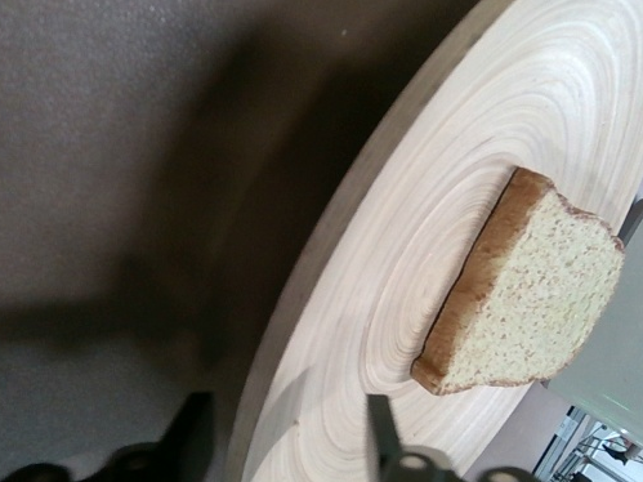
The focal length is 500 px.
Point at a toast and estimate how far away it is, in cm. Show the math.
Position in the image: (535, 290)
Opposite edges: (476, 386), (576, 208)
Size in the image = sqrt((576 - 476)**2 + (386 - 208)**2) = 204 px
Physical size ~ 10.5 cm
Depth = focal length * physical size / size in the image = 500 * 10.5 / 204 = 25.7 cm
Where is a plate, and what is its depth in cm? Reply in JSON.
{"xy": [419, 258], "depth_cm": 20.6}
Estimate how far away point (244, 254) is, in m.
0.148
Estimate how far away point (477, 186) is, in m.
0.213
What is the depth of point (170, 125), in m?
0.112
